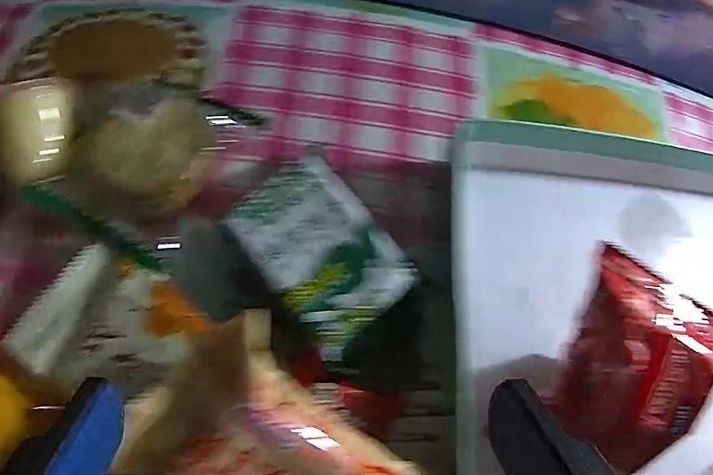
Switching this landscape shot to portrait by rotating it 90 degrees to the right, is the red snack packet at (648, 352) below or above the silver-green packet at (315, 244)? below
If a printer prints this photo starting from its bottom edge, which of the silver-green packet at (315, 244) or the red snack packet at (648, 352) gets printed first? the red snack packet
In the camera's image, would moving the silver-green packet at (315, 244) straight to the left head it toward the red snack packet at (648, 352)? no
